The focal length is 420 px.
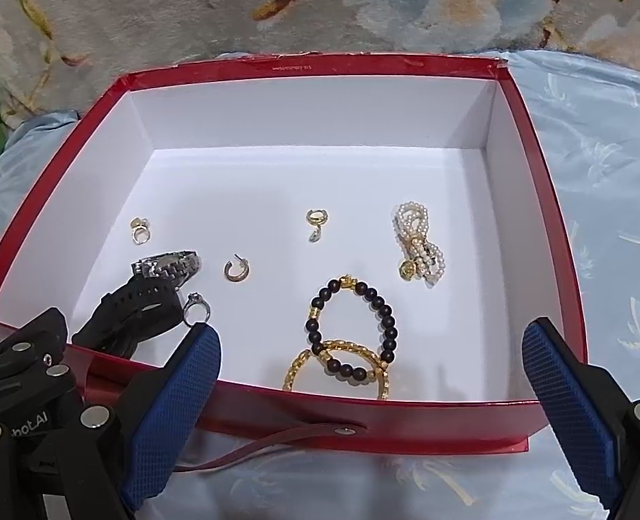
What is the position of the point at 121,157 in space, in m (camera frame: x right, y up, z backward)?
(-0.180, 0.086, -0.342)

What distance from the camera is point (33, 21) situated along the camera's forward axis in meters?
0.352

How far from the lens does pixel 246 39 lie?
1.322 feet

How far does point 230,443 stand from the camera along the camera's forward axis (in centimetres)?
22.4

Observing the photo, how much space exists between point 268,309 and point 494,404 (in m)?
0.170

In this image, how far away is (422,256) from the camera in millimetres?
272

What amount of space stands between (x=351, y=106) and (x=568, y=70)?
0.855 ft

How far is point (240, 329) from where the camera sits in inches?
10.61

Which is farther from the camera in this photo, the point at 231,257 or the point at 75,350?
the point at 231,257

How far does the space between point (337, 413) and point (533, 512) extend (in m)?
0.129

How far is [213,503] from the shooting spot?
0.665 feet

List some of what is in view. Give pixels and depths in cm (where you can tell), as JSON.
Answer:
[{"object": "gold hoop", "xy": [237, 270]}, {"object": "black watch", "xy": [132, 303], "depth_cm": 24.9}, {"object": "red box", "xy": [555, 234], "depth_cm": 18.3}, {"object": "gold bracelet", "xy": [382, 378]}, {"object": "pearl strand", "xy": [417, 241]}, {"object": "silver watch", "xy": [166, 264], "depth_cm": 29.1}]

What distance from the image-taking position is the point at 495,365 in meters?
0.232

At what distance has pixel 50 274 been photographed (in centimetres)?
26.7

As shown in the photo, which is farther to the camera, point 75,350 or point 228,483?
point 228,483

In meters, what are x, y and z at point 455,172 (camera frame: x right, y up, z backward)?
(0.108, 0.070, -0.323)

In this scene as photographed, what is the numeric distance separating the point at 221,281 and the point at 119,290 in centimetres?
7.3

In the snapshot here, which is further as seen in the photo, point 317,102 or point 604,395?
point 317,102
